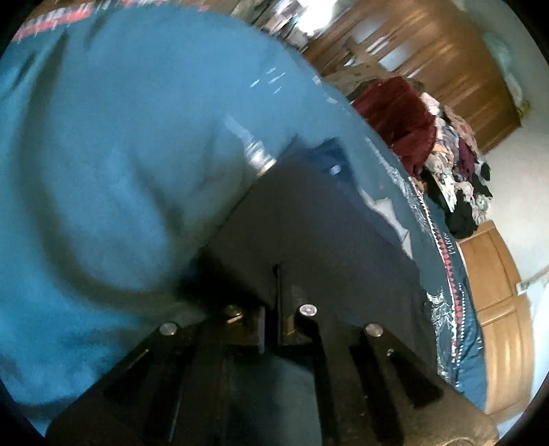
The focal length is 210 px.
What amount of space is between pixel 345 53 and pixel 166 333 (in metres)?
1.982

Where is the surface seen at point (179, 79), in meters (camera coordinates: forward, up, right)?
(0.170, 0.147, -0.096)

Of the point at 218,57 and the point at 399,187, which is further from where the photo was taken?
the point at 399,187

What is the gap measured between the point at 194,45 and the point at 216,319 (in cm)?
35.0

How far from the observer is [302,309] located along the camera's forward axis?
0.265 feet

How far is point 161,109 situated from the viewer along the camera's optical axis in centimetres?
14.1

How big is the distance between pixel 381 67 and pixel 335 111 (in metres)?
1.406

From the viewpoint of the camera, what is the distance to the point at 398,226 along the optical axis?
0.445 metres

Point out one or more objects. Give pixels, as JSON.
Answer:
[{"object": "large dark garment", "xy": [308, 220]}, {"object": "bedspread", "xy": [103, 154]}]

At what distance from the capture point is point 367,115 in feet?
3.911

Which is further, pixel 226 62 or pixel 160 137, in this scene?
pixel 226 62

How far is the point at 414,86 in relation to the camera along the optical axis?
3.862ft

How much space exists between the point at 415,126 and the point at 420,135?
0.243ft

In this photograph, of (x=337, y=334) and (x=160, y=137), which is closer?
(x=337, y=334)

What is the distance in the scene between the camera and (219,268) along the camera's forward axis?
0.331ft

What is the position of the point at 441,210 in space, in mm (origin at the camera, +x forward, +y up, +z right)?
(1137, 65, 1226)

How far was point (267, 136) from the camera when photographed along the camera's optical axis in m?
0.232

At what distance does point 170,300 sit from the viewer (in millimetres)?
94
